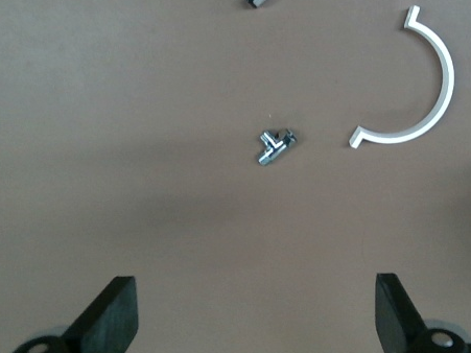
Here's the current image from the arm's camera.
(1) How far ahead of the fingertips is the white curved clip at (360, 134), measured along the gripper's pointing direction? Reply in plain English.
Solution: Along where the gripper points, the separation between its tips and the white curved clip at (360, 134) is 14.5 in.
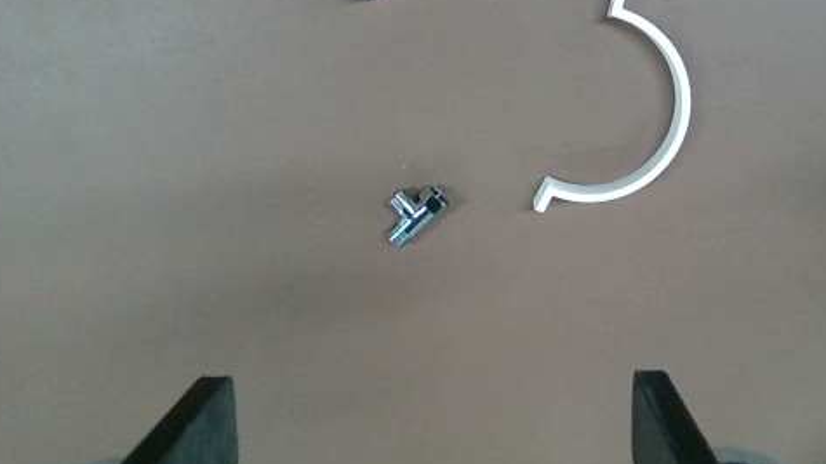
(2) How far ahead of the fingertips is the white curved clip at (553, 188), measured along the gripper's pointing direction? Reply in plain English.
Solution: Along where the gripper points, the separation between its tips and the white curved clip at (553, 188) is 15.4 in.
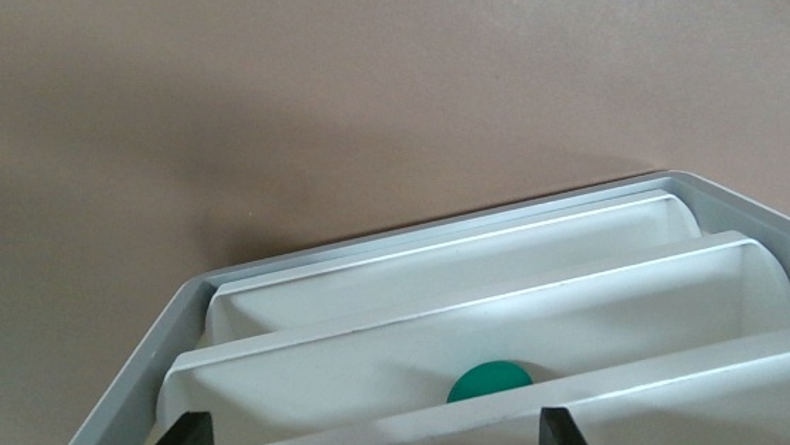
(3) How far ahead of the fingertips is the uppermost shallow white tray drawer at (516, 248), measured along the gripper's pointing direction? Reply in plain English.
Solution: Along where the gripper points, the separation between its tips and the uppermost shallow white tray drawer at (516, 248) is 5.5 in.
